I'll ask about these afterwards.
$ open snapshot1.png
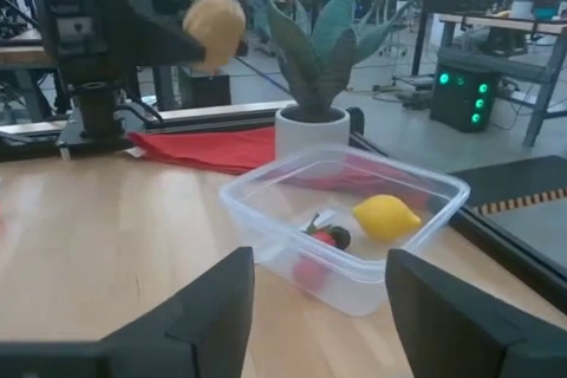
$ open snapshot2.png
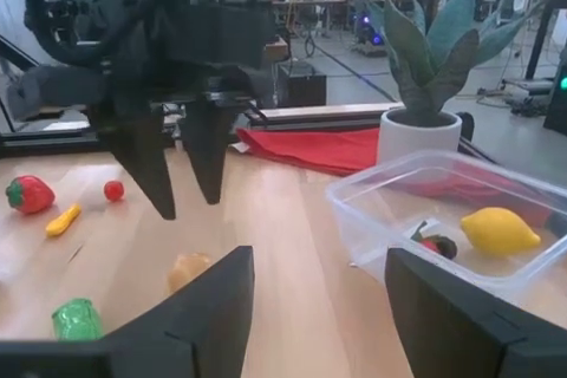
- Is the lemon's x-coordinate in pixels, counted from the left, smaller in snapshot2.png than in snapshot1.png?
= no
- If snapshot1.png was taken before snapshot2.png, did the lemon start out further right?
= no
